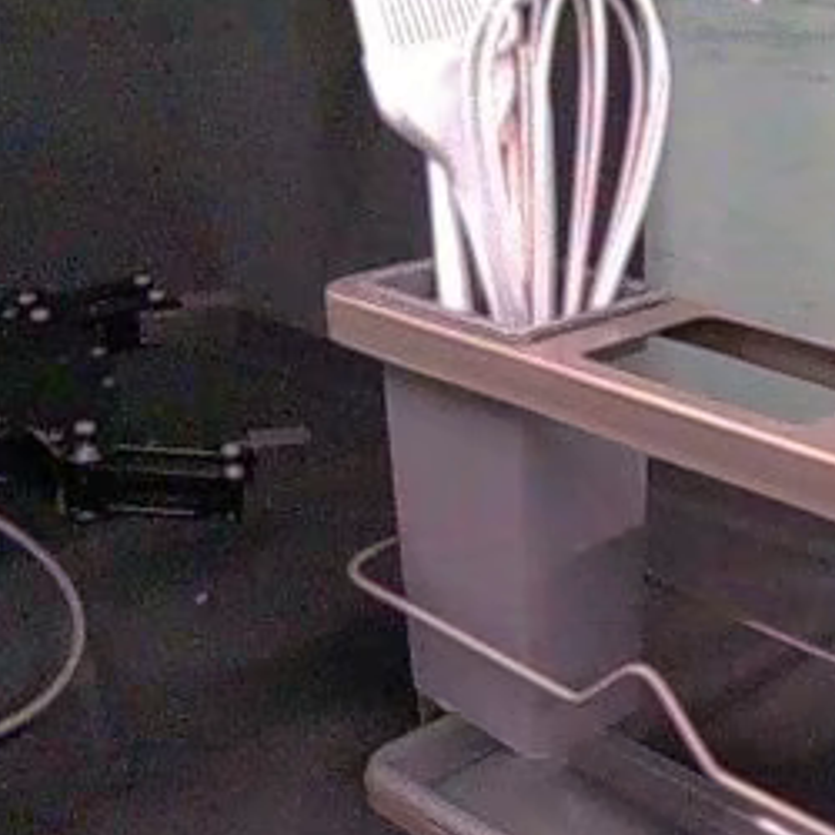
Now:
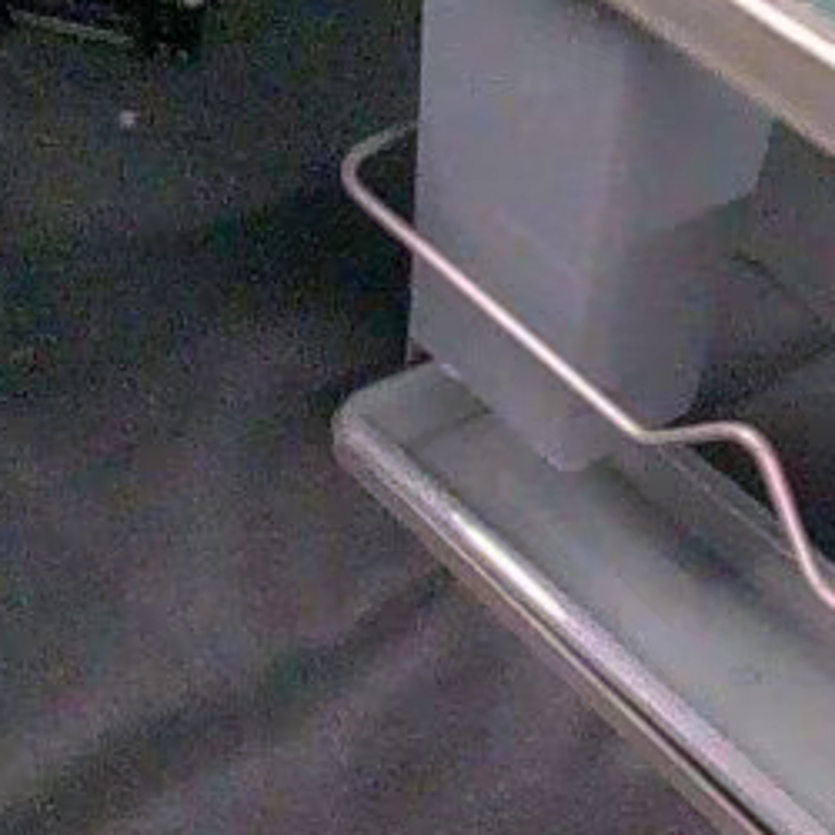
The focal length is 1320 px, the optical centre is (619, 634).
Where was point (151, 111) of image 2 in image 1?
[219, 591]
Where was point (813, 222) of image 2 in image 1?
[756, 592]
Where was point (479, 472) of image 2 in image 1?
[489, 795]
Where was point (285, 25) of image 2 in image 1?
[320, 519]
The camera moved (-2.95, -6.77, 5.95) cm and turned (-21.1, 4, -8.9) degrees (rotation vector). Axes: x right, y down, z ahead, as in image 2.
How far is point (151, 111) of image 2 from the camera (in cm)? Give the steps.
Same point in image 1: (219, 591)
Lens distortion: small
Without the rotation = (219, 591) rotated by (21.1, -4, 8.9) degrees = (125, -12)
Disparity in y = -12 - 111 = -123 px
Pixels from centre = -12 - 634 = -646 px
Depth = (focal length * move down - pixels from centre * move ahead) / disparity = (1320 * (-6.77) - (-646) * 5.95) / (-123) = (-8936.4 - (-3843.7)) / (-123) = -5092.7 / (-123) = 41.4 cm
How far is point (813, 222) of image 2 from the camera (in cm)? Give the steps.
Same point in image 1: (756, 592)
Lens distortion: small
Without the rotation = (756, 592) rotated by (21.1, -4, 8.9) degrees = (715, 96)
Disparity in y = 96 - 222 = -126 px
Pixels from centre = 96 - 634 = -538 px
Depth = (focal length * move down - pixels from centre * move ahead) / disparity = (1320 * (-6.77) - (-538) * 5.95) / (-126) = (-8936.4 - (-3201.1)) / (-126) = -5735.3 / (-126) = 45.5 cm
